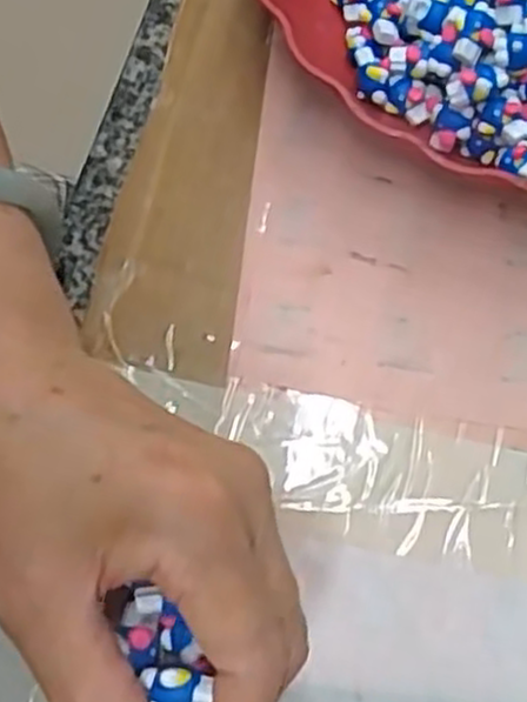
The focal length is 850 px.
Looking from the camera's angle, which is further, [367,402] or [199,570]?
[367,402]

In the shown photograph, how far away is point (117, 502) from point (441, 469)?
126mm

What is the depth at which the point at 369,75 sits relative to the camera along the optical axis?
1.026 ft

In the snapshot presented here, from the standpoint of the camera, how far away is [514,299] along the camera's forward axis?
1.027 ft

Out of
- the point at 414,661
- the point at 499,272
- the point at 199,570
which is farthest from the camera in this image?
the point at 499,272

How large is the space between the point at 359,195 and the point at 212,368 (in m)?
0.086

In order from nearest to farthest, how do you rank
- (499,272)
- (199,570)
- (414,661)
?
(199,570)
(414,661)
(499,272)

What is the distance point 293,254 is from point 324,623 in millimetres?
129

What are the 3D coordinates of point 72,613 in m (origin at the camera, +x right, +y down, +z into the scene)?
(-0.045, 0.063, 0.225)

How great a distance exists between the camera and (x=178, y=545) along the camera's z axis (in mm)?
213

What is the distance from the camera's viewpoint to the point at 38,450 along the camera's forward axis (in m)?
0.227

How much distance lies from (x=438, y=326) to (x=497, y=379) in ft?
0.095

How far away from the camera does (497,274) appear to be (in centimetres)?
31.5

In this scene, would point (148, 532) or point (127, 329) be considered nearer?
point (148, 532)

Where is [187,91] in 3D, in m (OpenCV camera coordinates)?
(-0.030, -0.105, 0.337)

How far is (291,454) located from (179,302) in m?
0.069

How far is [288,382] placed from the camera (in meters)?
0.309

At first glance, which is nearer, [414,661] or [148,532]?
[148,532]

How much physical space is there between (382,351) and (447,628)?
0.314 ft

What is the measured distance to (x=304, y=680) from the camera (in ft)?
0.930

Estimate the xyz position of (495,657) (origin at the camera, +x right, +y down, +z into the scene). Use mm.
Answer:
(77, 100, 284)

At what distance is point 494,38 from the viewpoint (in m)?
0.289

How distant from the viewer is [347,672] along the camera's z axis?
0.933 feet
